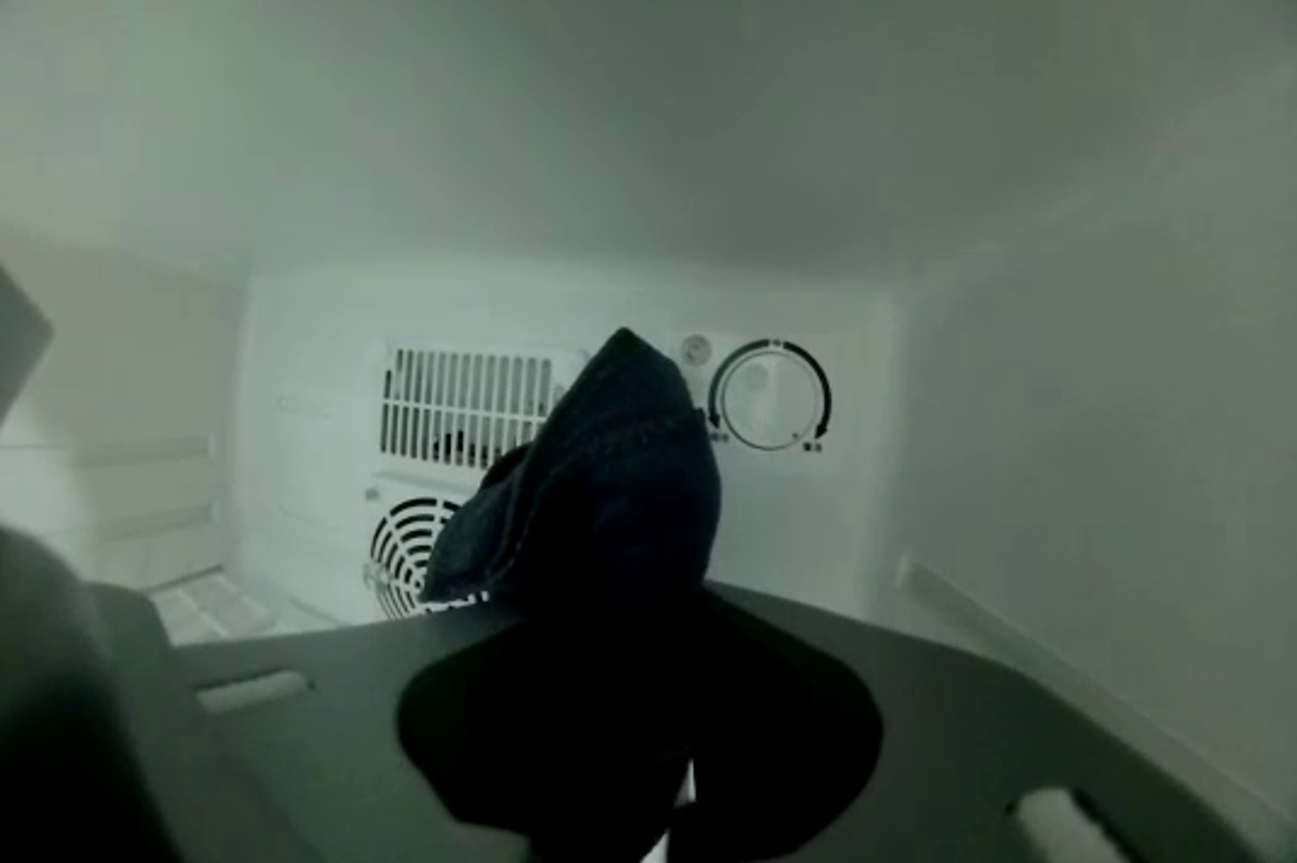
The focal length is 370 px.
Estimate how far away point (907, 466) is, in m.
0.11
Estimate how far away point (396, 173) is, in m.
0.08
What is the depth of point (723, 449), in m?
0.13
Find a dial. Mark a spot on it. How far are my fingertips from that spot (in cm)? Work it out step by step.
Where the fingertips would meet: pixel (630, 572), depth ≈ 10.7 cm
Dial: pixel (769, 396), depth ≈ 12.6 cm
Ahead = object depth - fingertip depth = 12.6 - 10.7 = 1.9 cm
Right of the fingertips ≈ 4.8 cm
Down from the fingertips ≈ -5.4 cm
Straight-line distance = √(ahead² + right² + down²) = √(1.9² + 4.8² + (-5.4)²) = 7.5 cm
